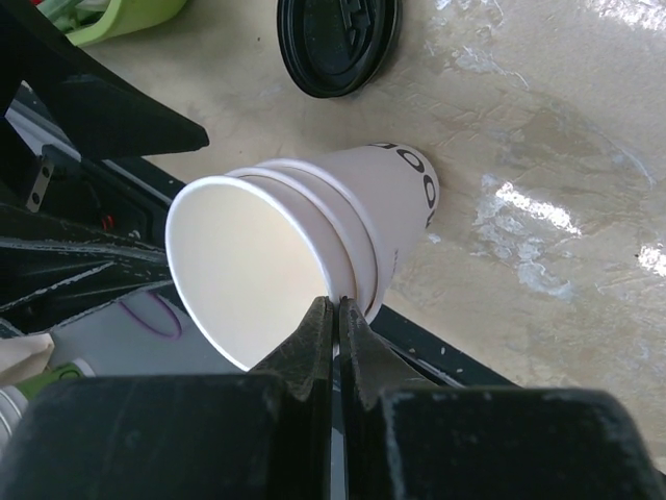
Between point column 311, row 205 and point column 164, row 310, the one that comes first in depth is point column 311, row 205.
In this photo, of point column 319, row 188 and point column 259, row 341, the more distant one is point column 259, row 341.
The distance from the camera to point column 129, row 25 is 11.2 in.
Seen from the camera, point column 365, row 243 lies at a depth of 6.2 in.
From the viewpoint of this photo, point column 341, row 322 is 4.6 in away.
